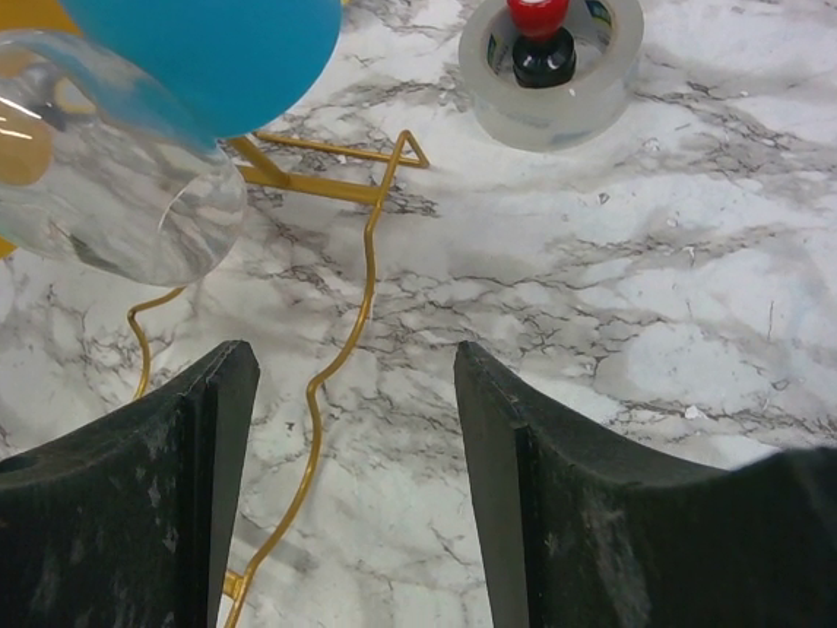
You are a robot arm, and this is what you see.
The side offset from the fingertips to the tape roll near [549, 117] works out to 0.113 m right.
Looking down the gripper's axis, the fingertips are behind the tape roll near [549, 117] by 0.216 m.
